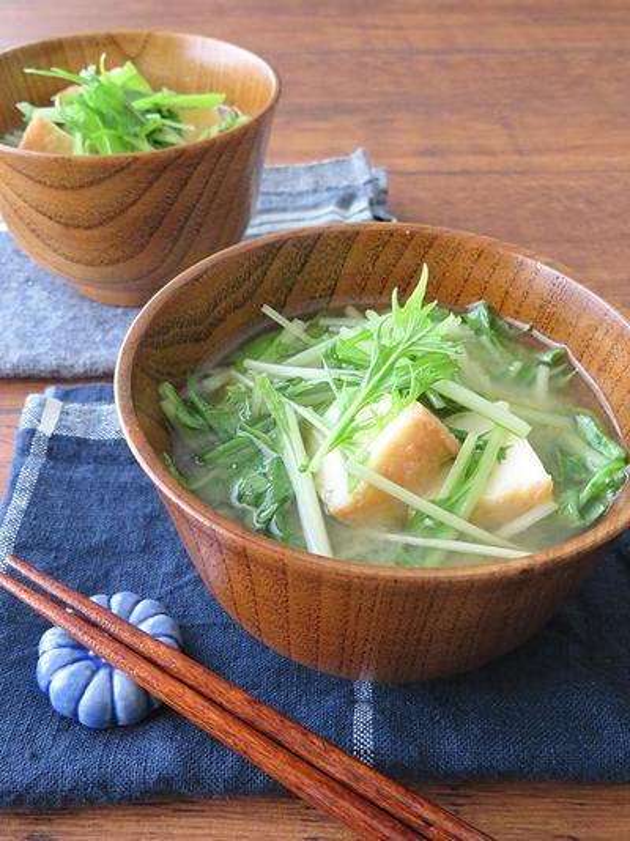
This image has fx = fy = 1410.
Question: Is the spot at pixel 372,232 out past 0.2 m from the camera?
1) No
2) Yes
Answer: 2

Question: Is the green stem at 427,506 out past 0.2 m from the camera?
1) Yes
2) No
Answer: 1

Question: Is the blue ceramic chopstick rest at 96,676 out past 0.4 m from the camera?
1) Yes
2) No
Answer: 2

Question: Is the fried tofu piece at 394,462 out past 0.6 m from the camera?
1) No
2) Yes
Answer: 1

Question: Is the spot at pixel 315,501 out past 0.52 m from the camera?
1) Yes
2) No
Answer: 2

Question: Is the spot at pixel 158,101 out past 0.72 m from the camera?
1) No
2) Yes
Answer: 1

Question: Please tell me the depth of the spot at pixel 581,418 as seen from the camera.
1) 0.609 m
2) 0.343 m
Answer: 2

